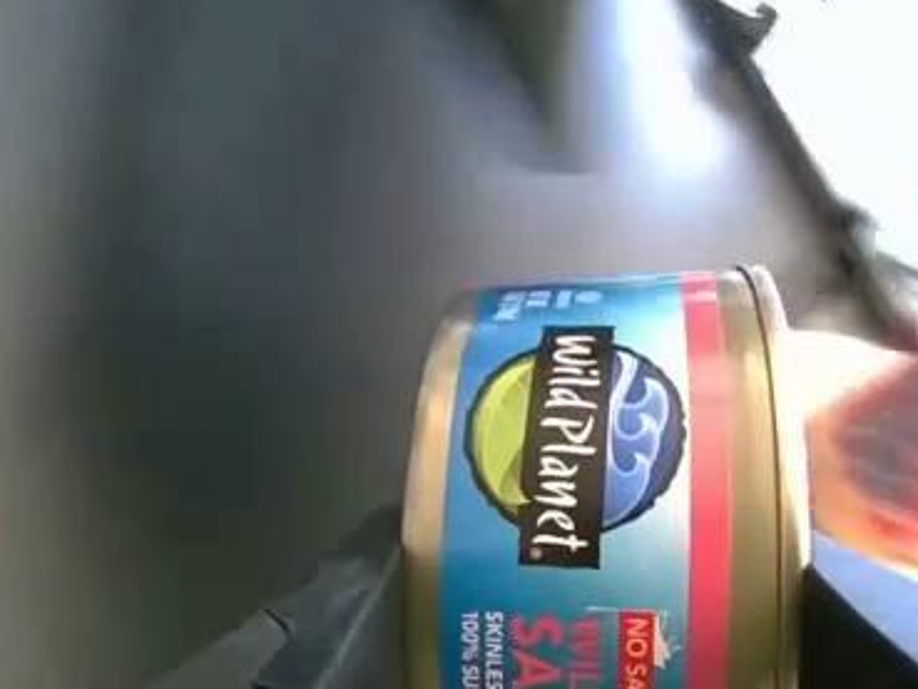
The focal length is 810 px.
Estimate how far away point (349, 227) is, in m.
0.303
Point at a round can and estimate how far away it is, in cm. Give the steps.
Pixel: (605, 503)
Edges: (406, 558), (807, 558)
Apparent size = 807 - 406 = 401 px
True size ~ 4.3 cm
Distance from the camera = focal length * true size / apparent size = 810 * 4.3 / 401 = 8.7 cm
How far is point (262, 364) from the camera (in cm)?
25.2
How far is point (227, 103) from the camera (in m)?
0.306
